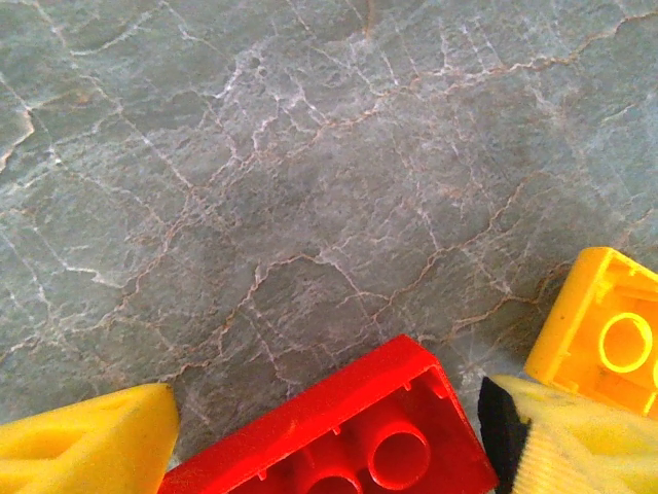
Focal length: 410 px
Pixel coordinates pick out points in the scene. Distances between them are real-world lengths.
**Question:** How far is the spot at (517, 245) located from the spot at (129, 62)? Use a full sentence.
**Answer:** The distance of the spot at (517, 245) from the spot at (129, 62) is about 102 mm.

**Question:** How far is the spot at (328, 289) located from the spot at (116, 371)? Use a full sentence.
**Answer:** The distance of the spot at (328, 289) from the spot at (116, 371) is about 52 mm.

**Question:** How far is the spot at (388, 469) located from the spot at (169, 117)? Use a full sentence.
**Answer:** The distance of the spot at (388, 469) from the spot at (169, 117) is about 91 mm.

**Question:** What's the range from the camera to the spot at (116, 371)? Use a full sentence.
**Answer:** Seen from the camera, the spot at (116, 371) lies at a depth of 91 mm.

